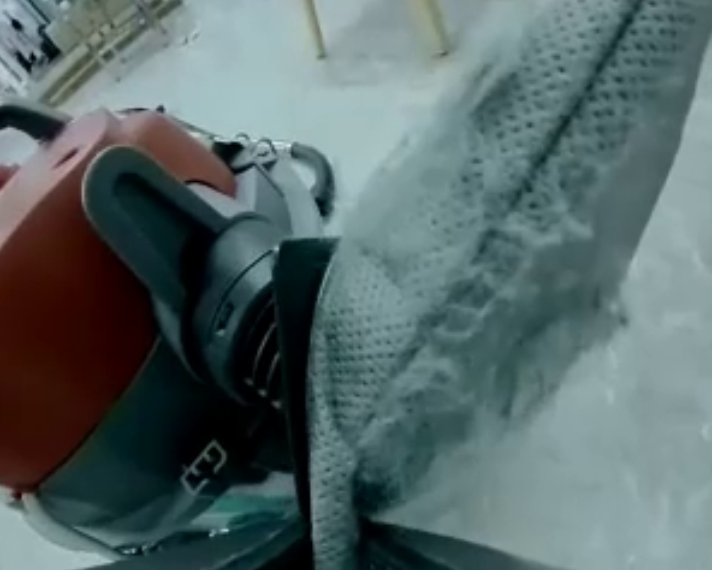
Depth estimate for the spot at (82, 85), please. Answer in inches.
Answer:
115.3 inches
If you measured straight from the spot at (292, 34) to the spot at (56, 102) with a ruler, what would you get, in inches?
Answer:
124.0 inches
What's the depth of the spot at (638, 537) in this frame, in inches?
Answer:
11.6 inches
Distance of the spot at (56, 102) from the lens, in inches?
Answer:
112.0 inches
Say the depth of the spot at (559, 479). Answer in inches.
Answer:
14.1 inches
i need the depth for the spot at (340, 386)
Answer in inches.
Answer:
3.8 inches
